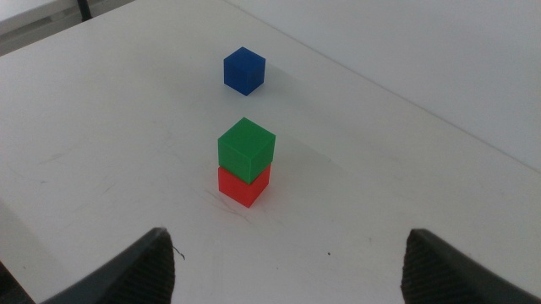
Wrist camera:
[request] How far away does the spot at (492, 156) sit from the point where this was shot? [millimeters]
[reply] Roughly 634 millimeters
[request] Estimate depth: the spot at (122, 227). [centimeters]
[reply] Roughly 49.0 centimeters
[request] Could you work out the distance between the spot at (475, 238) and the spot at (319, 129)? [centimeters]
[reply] Roughly 27.5 centimeters
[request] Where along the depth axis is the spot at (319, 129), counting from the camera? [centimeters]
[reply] Roughly 63.3 centimeters
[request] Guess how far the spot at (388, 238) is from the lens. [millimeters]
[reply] Roughly 516 millimeters
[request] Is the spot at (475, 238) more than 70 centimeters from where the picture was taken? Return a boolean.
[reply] False
